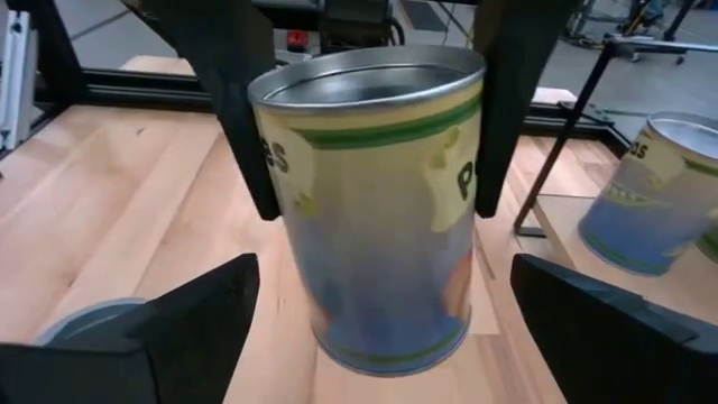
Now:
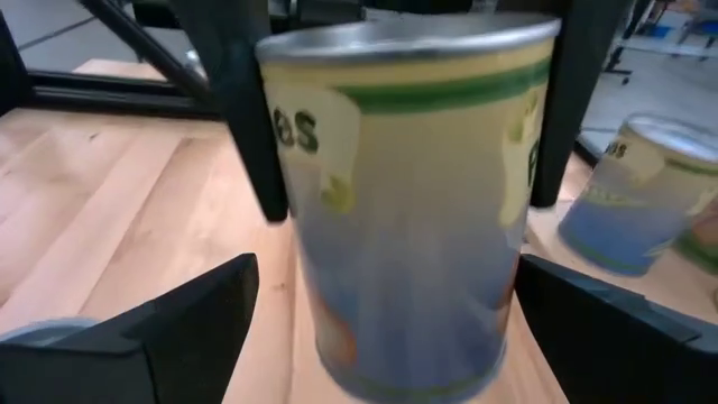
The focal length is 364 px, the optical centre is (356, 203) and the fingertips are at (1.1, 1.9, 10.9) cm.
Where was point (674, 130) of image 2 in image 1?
[703, 129]
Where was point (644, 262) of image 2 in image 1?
[664, 261]
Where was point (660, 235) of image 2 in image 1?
[680, 235]
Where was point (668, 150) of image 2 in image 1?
[690, 152]
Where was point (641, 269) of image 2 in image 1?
[660, 269]
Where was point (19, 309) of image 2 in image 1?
[84, 290]
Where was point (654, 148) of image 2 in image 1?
[676, 150]
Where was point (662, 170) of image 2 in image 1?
[683, 172]
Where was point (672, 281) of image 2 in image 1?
[695, 280]
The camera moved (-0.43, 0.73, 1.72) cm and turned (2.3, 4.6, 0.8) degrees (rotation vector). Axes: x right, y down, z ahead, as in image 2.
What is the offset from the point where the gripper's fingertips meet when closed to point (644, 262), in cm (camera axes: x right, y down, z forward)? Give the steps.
Same point in image 1: (664, 261)
Lens distortion: small
With the camera's turn undone = (664, 261) rotated by (-2.3, -4.6, -0.8) degrees = (620, 268)
Shift in x = 620 - 644 = -24 px
Pixels from centre = 620 - 356 = 264 px
Depth = (focal length * move right - pixels from centre * move ahead) / shift = (364 * (-0.43) - 264 * 1.72) / (-24) = (-156.52 - 454.08) / (-24) = -610.6 / (-24) = 25.4 cm
Right of the camera: about 20.4 cm
Down from the camera: about 4.1 cm
From the fingertips = (right, down, depth) - fingertips = (20.4, 4.1, 25.4) - (1.1, 1.9, 10.9) = (19.3, 2.2, 14.5) cm
Would the fingertips close on that exact spot? no
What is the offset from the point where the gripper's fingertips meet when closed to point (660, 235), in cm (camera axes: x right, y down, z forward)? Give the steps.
Same point in image 1: (680, 235)
Lens distortion: small
With the camera's turn undone = (680, 235) rotated by (-2.3, -4.6, -0.8) degrees = (633, 243)
Shift in x = 633 - 660 = -27 px
Pixels from centre = 633 - 356 = 277 px
Depth = (focal length * move right - pixels from centre * move ahead) / shift = (364 * (-0.43) - 277 * 1.72) / (-27) = (-156.52 - 476.44) / (-27) = -632.96 / (-27) = 23.4 cm
Right of the camera: about 19.8 cm
Down from the camera: about 2.0 cm
From the fingertips = (right, down, depth) - fingertips = (19.8, 2.0, 23.4) - (1.1, 1.9, 10.9) = (18.7, 0.1, 12.5) cm
Would the fingertips close on that exact spot? no
